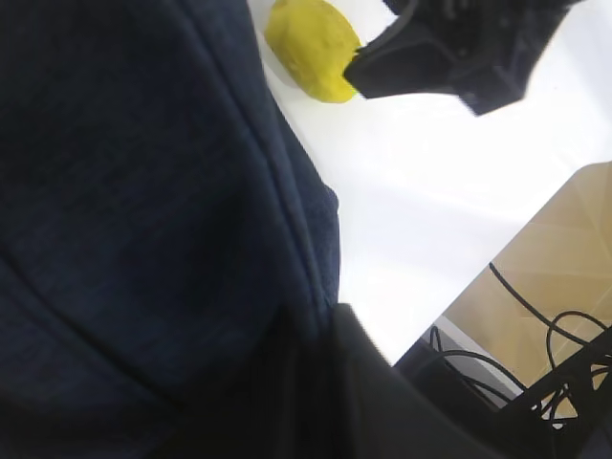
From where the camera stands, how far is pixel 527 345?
1533 mm

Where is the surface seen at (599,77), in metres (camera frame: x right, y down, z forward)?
(0.263, -0.122, 0.426)

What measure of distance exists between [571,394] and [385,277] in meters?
0.36

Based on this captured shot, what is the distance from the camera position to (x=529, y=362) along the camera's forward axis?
1.54 meters

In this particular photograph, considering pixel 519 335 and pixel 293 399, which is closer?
pixel 293 399

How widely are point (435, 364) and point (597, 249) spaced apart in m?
1.25

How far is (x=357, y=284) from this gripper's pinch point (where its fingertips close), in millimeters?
221

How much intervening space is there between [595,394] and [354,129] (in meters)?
0.44

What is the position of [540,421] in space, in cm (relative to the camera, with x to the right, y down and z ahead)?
(28.7, 25.3, 58.0)

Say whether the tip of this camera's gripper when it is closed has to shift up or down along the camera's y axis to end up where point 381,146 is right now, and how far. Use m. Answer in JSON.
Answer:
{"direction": "up", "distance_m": 0.080}

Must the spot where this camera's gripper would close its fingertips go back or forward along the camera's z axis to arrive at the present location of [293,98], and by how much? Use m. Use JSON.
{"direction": "forward", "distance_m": 0.187}

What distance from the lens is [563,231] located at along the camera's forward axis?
156.6 centimetres

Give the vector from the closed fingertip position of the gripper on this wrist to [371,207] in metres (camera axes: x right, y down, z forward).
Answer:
(0.045, -0.037, 0.217)

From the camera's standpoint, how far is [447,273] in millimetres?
374

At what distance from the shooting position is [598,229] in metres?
1.63

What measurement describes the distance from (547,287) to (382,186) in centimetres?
144.4

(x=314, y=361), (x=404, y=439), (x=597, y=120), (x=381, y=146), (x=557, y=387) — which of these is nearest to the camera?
(x=404, y=439)

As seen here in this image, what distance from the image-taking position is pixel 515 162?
39.3cm

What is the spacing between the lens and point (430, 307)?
370mm

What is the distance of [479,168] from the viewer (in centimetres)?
37.7

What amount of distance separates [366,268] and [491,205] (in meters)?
0.13

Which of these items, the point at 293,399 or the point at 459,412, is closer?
the point at 293,399

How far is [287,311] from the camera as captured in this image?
10.7 cm

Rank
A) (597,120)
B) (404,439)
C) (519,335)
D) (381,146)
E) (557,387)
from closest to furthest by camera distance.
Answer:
(404,439) < (381,146) < (597,120) < (557,387) < (519,335)

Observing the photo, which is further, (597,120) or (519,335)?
(519,335)

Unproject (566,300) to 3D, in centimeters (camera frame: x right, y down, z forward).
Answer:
(87.8, 29.2, 159.9)

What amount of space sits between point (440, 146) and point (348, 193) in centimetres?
8.7
